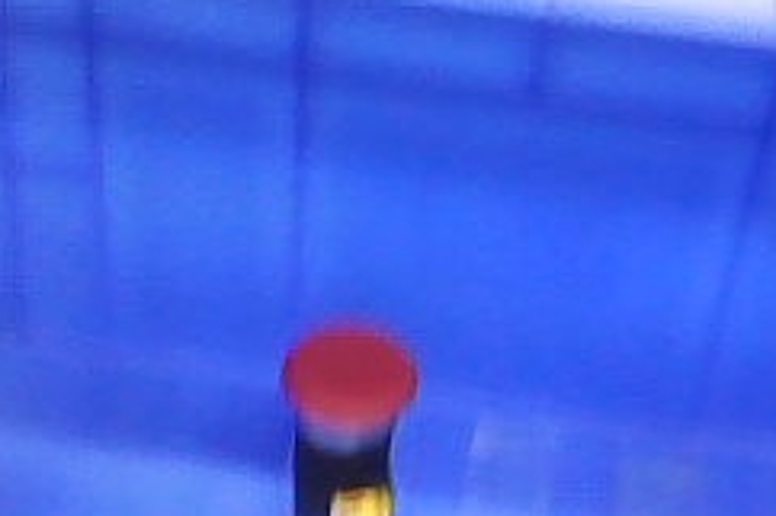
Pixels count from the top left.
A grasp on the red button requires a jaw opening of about 0.038 m.
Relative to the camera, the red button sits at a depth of 0.439 m.
